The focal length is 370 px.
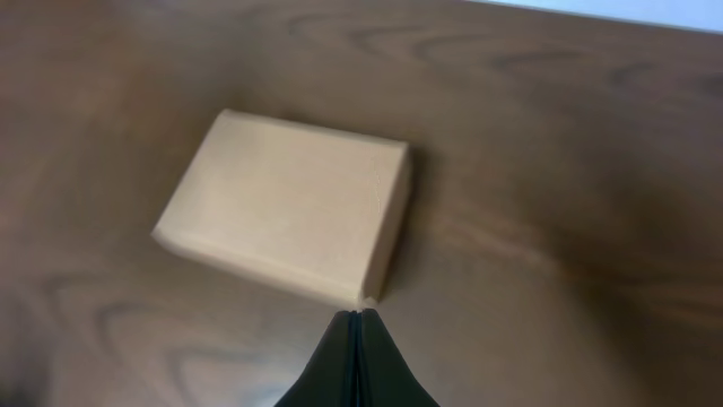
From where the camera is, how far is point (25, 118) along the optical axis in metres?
0.57

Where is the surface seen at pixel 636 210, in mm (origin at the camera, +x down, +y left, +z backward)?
(9, -280, -365)

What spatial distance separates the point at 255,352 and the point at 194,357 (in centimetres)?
6.8

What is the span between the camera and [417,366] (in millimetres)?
343

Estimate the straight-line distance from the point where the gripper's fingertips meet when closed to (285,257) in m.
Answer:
0.21

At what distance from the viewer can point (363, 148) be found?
12.87 inches

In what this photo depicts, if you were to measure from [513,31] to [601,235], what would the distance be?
286 mm

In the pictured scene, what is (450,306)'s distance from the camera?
359 mm

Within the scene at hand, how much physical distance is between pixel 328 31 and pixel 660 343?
0.53 meters

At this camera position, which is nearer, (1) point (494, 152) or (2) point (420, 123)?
(1) point (494, 152)

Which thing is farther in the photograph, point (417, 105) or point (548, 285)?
point (417, 105)

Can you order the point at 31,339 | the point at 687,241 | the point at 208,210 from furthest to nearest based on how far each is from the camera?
the point at 31,339
the point at 687,241
the point at 208,210

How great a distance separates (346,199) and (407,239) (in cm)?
11.4

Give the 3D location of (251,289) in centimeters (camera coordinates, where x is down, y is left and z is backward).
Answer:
(9.6, 11.7, -40.0)

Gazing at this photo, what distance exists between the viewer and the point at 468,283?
0.36 m

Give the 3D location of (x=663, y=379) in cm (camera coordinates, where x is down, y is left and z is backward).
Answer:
(15.0, -25.9, -30.8)

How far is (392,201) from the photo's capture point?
0.32 meters

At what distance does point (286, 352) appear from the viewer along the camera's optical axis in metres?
0.37

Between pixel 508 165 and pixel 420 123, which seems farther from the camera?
pixel 420 123

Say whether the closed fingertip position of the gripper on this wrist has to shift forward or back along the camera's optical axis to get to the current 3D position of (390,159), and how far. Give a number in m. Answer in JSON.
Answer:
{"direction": "forward", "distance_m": 0.223}

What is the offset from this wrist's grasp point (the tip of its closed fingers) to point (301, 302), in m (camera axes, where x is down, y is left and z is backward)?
(0.071, 0.060, -0.291)

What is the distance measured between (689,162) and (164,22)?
0.76m

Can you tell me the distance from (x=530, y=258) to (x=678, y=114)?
0.24 m

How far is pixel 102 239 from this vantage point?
1.507 feet

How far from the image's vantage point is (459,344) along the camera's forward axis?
345 mm

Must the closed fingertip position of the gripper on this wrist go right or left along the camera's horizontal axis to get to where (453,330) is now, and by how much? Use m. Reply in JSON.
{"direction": "right", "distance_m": 0.092}

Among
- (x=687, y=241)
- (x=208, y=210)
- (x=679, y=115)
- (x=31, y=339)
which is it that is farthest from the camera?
(x=31, y=339)
